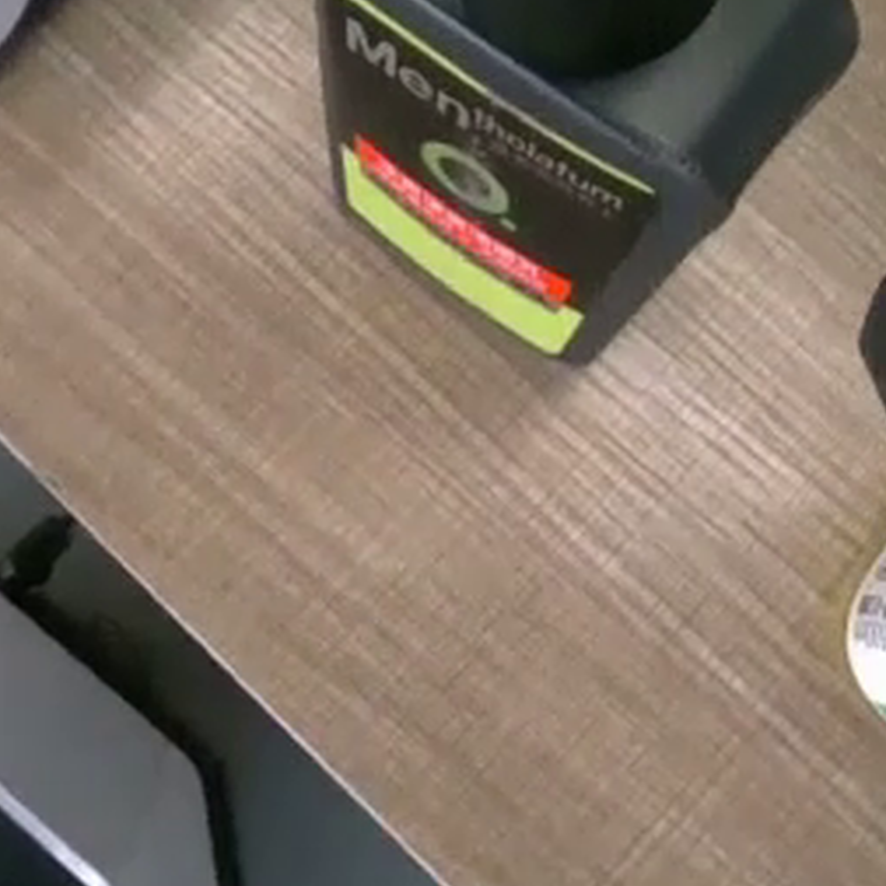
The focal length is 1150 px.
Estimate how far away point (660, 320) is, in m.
0.22
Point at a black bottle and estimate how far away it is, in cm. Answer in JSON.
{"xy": [586, 22], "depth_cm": 11.4}
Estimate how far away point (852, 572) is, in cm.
20.5
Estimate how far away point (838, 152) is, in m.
0.22
